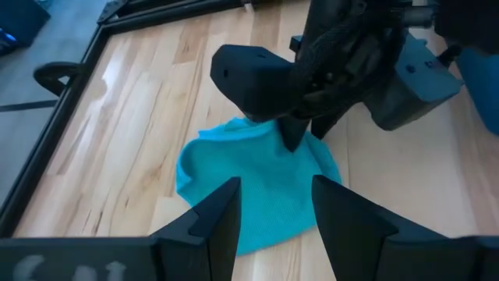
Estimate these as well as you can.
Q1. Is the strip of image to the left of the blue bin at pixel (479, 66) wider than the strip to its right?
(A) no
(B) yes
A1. B

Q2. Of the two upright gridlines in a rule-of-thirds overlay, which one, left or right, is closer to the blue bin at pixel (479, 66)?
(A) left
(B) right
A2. B

